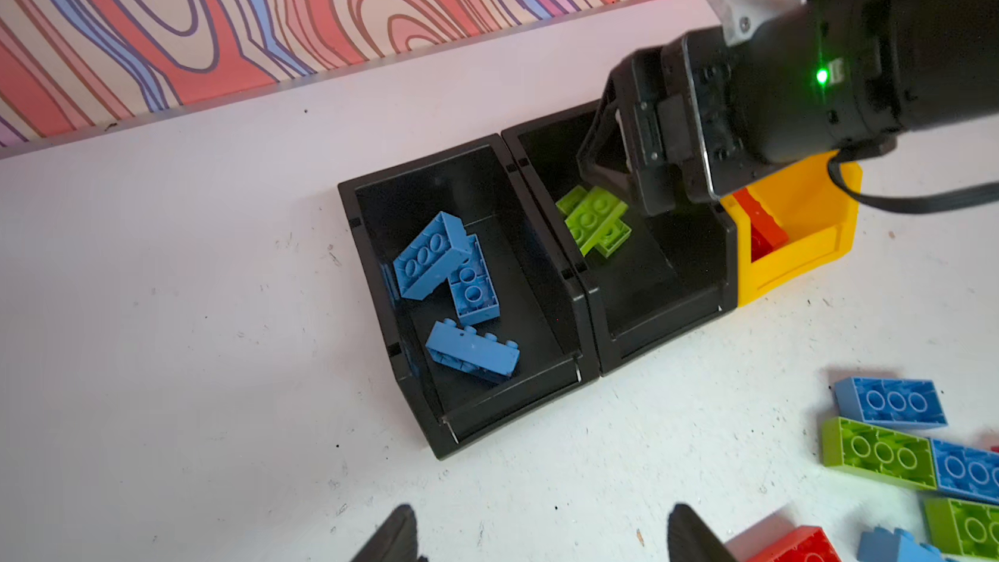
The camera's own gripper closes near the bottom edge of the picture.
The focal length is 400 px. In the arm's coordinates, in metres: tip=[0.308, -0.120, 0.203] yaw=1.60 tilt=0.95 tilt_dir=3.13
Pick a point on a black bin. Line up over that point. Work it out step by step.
Black bin: at (465, 181)
Spot straight below the gripper: (523, 530)
Offset right in the picture ≈ -0.050 m
Offset up in the picture ≈ 0.227 m
Picture right, in the arm's axes = (cos(yaw), sin(yaw)) = (cos(1.60), sin(1.60)) = (-0.029, 1.000)
Picture up, in the arm's axes = (-sin(yaw), cos(yaw)) = (-1.000, -0.029)
Move = offset right × picture right + offset up × picture up = -0.050 × (-0.029, 1.000) + 0.227 × (-1.000, -0.029) = (-0.226, -0.057) m
New position = tip + move = (0.308, -0.120) + (-0.226, -0.057) = (0.082, -0.177) m
Distance to move = √((-0.226)² + (-0.057)²) = 0.233 m
Lined up already (within 0.02 m)? 0.233 ≥ 0.02, so no
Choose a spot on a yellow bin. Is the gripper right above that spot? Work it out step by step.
Yellow bin: at (811, 209)
Spot straight below the gripper: (523, 530)
Offset right in the picture ≈ 0.244 m
Offset up in the picture ≈ 0.227 m
Picture right, in the arm's axes = (cos(yaw), sin(yaw)) = (cos(1.60), sin(1.60)) = (-0.029, 1.000)
Picture up, in the arm's axes = (-sin(yaw), cos(yaw)) = (-1.000, -0.029)
Move = offset right × picture right + offset up × picture up = 0.244 × (-0.029, 1.000) + 0.227 × (-1.000, -0.029) = (-0.234, 0.237) m
New position = tip + move = (0.308, -0.120) + (-0.234, 0.237) = (0.074, 0.117) m
Distance to move = √((-0.234)² + 0.237²) = 0.333 m
Lined up (within 0.02 m)? 0.333 ≥ 0.02, so no
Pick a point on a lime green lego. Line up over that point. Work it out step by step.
Lime green lego: at (589, 221)
Spot straight below the gripper: (523, 530)
Offset right in the picture ≈ 0.052 m
Offset up in the picture ≈ 0.219 m
Picture right, in the arm's axes = (cos(yaw), sin(yaw)) = (cos(1.60), sin(1.60)) = (-0.029, 1.000)
Picture up, in the arm's axes = (-sin(yaw), cos(yaw)) = (-1.000, -0.029)
Move = offset right × picture right + offset up × picture up = 0.052 × (-0.029, 1.000) + 0.219 × (-1.000, -0.029) = (-0.221, 0.046) m
New position = tip + move = (0.308, -0.120) + (-0.221, 0.046) = (0.087, -0.074) m
Distance to move = √((-0.221)² + 0.046²) = 0.226 m
Lined up already (within 0.02 m)? 0.226 ≥ 0.02, so no
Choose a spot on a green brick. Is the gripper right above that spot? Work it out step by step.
Green brick: at (970, 528)
Spot straight below the gripper: (523, 530)
Offset right in the picture ≈ 0.298 m
Offset up in the picture ≈ -0.003 m
Picture right, in the arm's axes = (cos(yaw), sin(yaw)) = (cos(1.60), sin(1.60)) = (-0.029, 1.000)
Picture up, in the arm's axes = (-sin(yaw), cos(yaw)) = (-1.000, -0.029)
Move = offset right × picture right + offset up × picture up = 0.298 × (-0.029, 1.000) + (-0.003) × (-1.000, -0.029) = (-0.006, 0.298) m
New position = tip + move = (0.308, -0.120) + (-0.006, 0.298) = (0.302, 0.178) m
Distance to move = √((-0.006)² + 0.298²) = 0.298 m
Lined up (within 0.02 m)? 0.298 ≥ 0.02, so no
